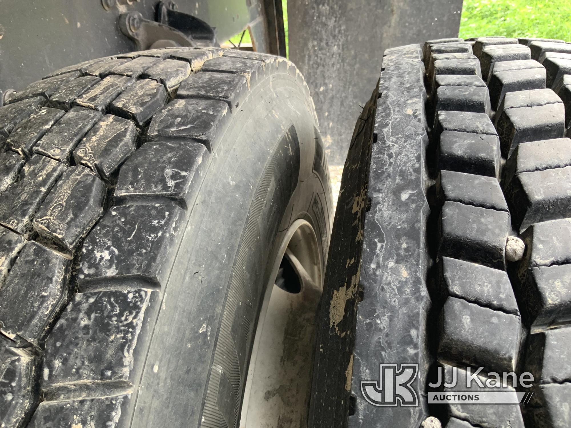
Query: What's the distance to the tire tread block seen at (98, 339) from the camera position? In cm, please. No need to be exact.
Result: 22 centimetres
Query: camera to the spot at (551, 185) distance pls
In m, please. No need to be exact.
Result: 0.27 metres
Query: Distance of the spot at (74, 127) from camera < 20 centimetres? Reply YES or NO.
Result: NO
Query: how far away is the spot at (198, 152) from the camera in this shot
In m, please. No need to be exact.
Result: 0.27 metres
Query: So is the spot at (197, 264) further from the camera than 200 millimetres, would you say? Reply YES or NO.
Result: YES
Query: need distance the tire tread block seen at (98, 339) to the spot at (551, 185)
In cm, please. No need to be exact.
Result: 24 centimetres
